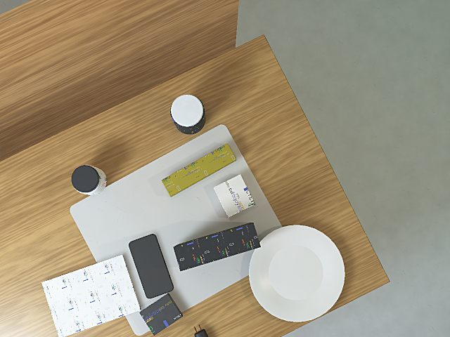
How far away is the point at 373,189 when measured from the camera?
2442mm

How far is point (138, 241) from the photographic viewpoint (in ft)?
5.071

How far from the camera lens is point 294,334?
2.390 metres

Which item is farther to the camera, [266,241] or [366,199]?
[366,199]

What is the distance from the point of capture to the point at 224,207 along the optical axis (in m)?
1.536

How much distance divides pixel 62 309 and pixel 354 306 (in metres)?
1.297

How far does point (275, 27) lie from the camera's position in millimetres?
2498

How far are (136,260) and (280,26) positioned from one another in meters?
1.355

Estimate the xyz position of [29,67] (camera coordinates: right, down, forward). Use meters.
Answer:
(-0.498, -0.257, 1.510)

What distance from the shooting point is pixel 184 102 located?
1455 millimetres

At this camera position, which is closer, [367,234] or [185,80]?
[185,80]

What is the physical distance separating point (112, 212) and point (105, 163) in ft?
0.428

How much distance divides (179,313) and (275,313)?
24.4 cm

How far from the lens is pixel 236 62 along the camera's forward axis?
5.245 feet

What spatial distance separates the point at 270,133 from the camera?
1.583 m

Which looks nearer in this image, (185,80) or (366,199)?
(185,80)

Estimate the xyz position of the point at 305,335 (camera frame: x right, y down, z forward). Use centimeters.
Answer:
(32.4, 67.2, 239.0)

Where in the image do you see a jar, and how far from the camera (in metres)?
(88, 180), 1.470 metres
